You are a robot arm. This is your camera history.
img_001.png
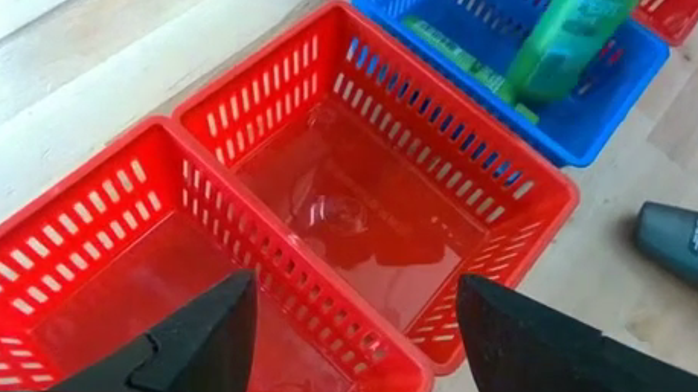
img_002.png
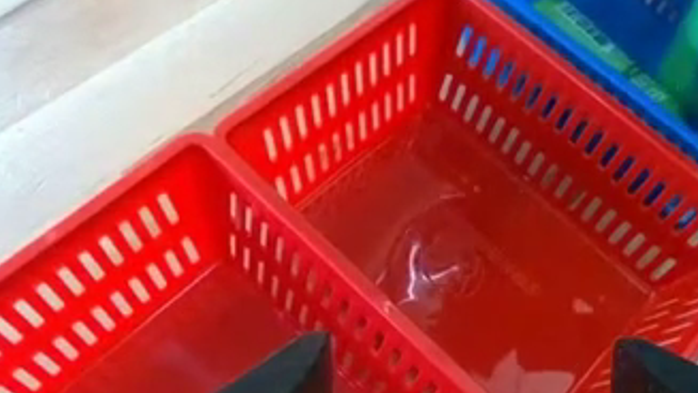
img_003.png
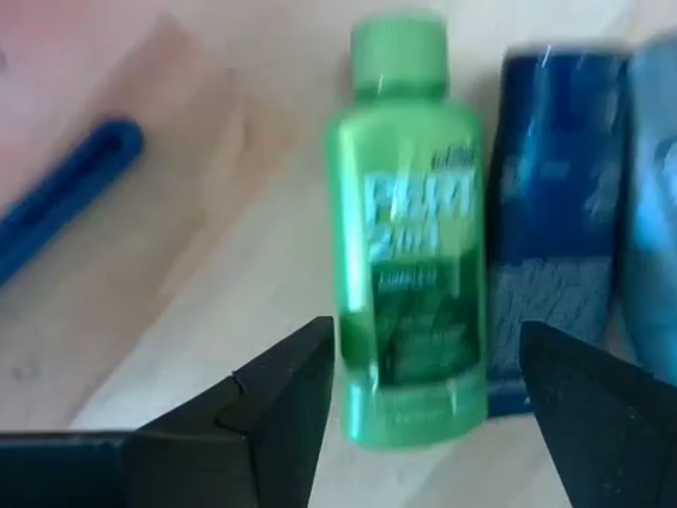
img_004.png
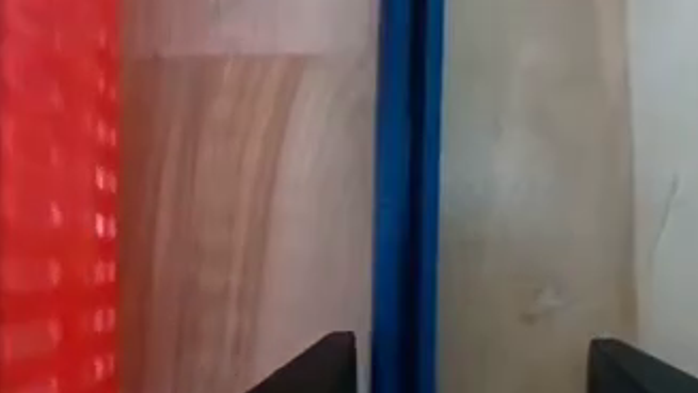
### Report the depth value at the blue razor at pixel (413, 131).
Approximately 4.3 inches.

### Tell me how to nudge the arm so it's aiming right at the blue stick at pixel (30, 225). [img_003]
Adjust 3.6 inches left and 1.1 inches up.

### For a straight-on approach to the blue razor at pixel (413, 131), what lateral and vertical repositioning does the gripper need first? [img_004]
0.4 inches left and 1.4 inches up to line up with the blue razor at pixel (413, 131).

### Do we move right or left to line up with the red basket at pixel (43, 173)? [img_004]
Looks like left.

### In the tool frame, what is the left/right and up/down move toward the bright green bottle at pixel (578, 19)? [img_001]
Slide 4.7 inches right and 2.3 inches up.

